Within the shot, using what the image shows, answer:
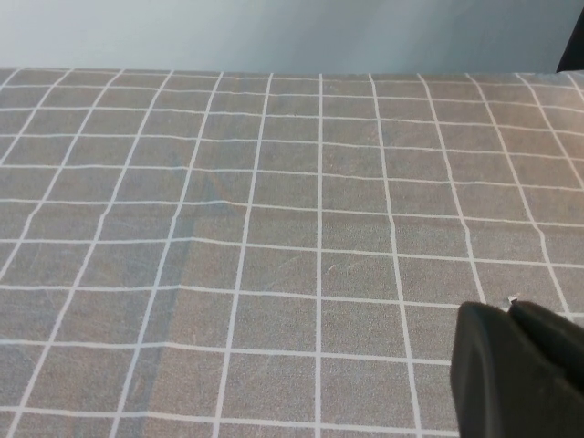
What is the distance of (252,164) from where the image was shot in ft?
1.651

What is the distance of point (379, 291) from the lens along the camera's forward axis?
38.5cm

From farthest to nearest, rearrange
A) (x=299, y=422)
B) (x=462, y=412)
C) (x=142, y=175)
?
(x=142, y=175) > (x=299, y=422) > (x=462, y=412)

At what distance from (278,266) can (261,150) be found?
158mm

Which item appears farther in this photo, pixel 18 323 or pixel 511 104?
pixel 511 104

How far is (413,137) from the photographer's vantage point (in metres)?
0.538

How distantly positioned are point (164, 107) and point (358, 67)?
0.298 metres

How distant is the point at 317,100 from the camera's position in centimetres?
59.3

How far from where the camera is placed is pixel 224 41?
2.391 feet

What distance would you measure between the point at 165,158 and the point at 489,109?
13.16 inches

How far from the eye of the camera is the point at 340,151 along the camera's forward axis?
0.520 metres

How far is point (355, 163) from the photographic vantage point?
50.5cm

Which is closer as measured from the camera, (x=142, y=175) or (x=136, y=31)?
(x=142, y=175)

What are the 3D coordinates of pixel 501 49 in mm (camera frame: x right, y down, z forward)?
(284, -236, 740)

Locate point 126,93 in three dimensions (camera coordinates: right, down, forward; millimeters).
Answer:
(-177, -145, 605)

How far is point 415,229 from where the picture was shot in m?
0.436

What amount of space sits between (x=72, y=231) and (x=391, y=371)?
0.265 meters

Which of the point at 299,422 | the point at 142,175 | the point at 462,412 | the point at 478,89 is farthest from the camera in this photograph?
the point at 478,89

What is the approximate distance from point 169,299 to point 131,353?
4.7 cm

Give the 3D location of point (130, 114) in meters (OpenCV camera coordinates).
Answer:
(-0.163, -0.115, 0.571)

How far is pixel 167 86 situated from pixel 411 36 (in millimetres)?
330

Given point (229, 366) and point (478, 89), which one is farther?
point (478, 89)

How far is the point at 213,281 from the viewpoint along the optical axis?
39.3 cm
